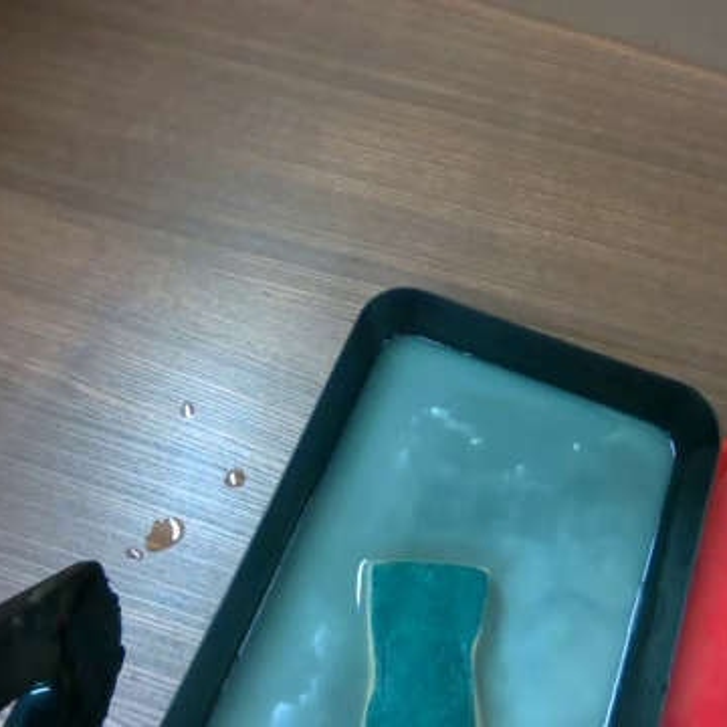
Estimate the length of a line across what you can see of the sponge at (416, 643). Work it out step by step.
Real size ≈ 4.7 cm
Opposite edges: (369, 643), (474, 645)
Size in pixels = √((474 - 369)² + (645 - 643)²) = 105 px
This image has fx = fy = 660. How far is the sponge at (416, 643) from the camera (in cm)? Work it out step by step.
Distance = focal length · real size / size in pixels = 660 · 4.7 / 105 = 29.5 cm
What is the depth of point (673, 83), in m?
0.468
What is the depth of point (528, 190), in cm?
42.4
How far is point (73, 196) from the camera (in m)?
0.407
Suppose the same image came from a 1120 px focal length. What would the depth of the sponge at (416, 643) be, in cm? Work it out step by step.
Distance = focal length · real size / size in pixels = 1120 · 4.7 / 105 = 50.1 cm
